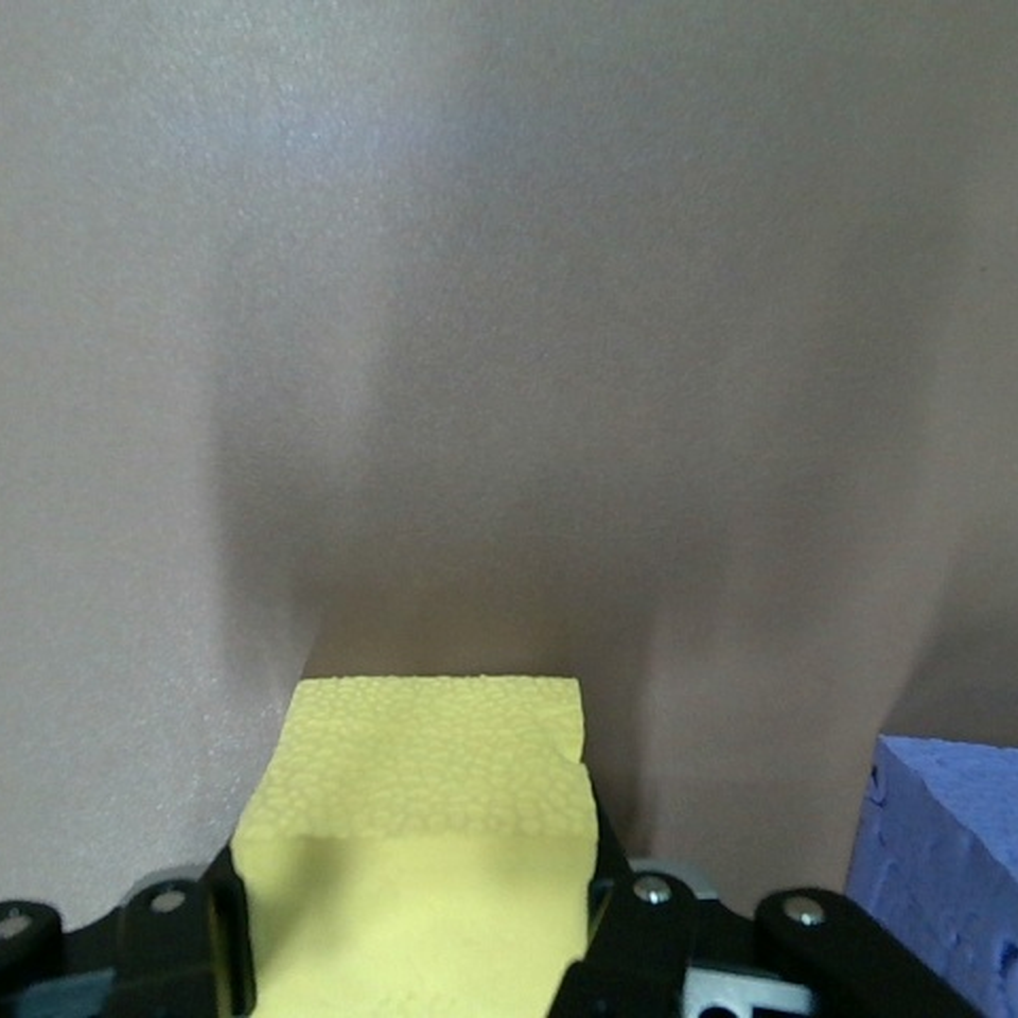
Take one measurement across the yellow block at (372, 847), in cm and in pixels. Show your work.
True span ≈ 5.2 cm
Opposite edges: (234, 847), (594, 847)
Apparent span = 594 - 234 = 360 px
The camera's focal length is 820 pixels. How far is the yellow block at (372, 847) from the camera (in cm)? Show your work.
Distance = focal length × true span / apparent span = 820 × 5.2 / 360 = 11.8 cm
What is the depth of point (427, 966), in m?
0.12
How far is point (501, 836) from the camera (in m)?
0.12
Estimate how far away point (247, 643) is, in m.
0.17
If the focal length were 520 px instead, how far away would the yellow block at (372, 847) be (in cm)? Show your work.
Distance = focal length × true span / apparent span = 520 × 5.2 / 360 = 7.5 cm
